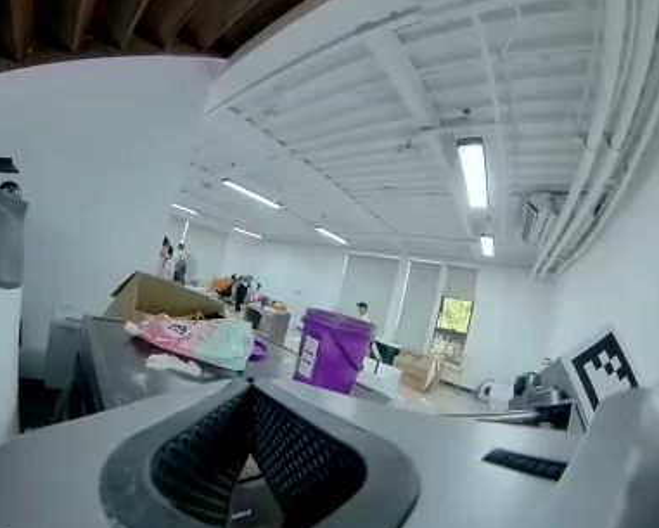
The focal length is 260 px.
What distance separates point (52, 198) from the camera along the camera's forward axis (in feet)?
2.55

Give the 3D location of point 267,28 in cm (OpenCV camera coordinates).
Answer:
(-27.3, -142.3, 121.9)

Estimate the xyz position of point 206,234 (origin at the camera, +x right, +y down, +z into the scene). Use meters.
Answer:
(-2.410, -0.584, 4.774)

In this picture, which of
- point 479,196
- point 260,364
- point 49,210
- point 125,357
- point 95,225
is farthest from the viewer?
point 479,196

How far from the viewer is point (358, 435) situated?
7.0 centimetres

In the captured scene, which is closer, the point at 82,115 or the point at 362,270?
the point at 82,115

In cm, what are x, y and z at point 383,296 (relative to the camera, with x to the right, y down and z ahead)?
(111.5, 67.6, 561.2)

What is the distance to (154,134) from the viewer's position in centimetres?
120.8

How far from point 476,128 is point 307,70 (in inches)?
53.59

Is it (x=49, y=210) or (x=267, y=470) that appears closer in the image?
(x=267, y=470)

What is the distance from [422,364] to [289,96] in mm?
4563

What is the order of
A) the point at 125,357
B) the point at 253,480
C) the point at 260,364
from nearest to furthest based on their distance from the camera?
the point at 253,480, the point at 125,357, the point at 260,364

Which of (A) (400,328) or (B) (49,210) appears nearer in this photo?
(B) (49,210)

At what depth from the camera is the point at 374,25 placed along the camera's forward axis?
1.06 metres

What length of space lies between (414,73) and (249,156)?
2247mm

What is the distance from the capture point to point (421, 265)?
18.928 ft

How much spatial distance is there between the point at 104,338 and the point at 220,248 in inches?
196.03

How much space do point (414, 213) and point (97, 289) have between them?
4.10 m

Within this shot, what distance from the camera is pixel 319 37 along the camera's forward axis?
3.839 feet

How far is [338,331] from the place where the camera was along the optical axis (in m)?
0.53

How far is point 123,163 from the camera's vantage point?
3.549 ft

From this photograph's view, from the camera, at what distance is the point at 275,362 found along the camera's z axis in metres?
0.66

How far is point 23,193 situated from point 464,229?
500.9cm
